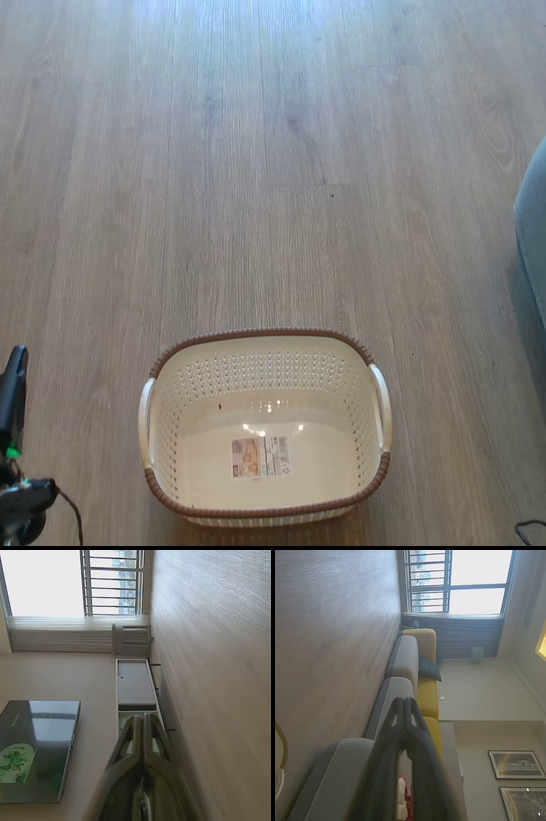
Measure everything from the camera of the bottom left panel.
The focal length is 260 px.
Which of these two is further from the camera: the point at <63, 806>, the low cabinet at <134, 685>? The low cabinet at <134, 685>, it's more distant.
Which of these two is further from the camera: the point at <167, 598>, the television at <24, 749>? The point at <167, 598>, it's more distant.
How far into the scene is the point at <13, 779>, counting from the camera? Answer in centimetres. About 191.0 cm.
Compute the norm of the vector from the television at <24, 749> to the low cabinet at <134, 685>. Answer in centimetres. Close to 104.7 cm.
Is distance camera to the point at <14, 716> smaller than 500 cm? Yep.
